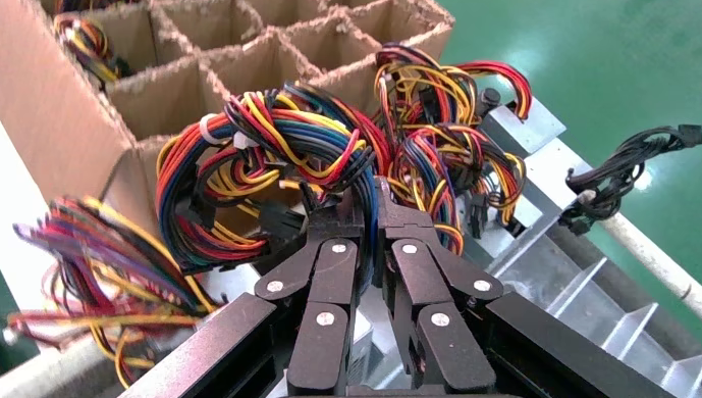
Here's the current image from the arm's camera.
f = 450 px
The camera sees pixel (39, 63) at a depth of 37.0 cm.
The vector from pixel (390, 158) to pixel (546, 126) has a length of 25.3 cm.
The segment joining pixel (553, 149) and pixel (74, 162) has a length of 47.1 cm.
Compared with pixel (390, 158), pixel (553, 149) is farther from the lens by 13.8 cm.
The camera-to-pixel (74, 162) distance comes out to 35.8 cm.
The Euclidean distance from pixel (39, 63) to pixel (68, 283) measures 22.4 cm.
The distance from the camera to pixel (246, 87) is 47.4 cm.
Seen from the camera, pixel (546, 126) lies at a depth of 51.1 cm.
